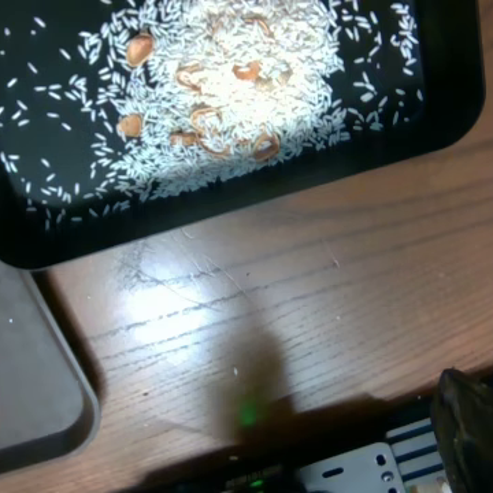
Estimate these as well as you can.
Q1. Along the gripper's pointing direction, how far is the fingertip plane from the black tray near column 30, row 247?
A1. Roughly 17.0 cm.

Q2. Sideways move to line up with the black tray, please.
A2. 10.8 cm to the left.

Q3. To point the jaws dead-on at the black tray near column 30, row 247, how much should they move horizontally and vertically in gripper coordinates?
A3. 10.8 cm to the left, 4.1 cm down.

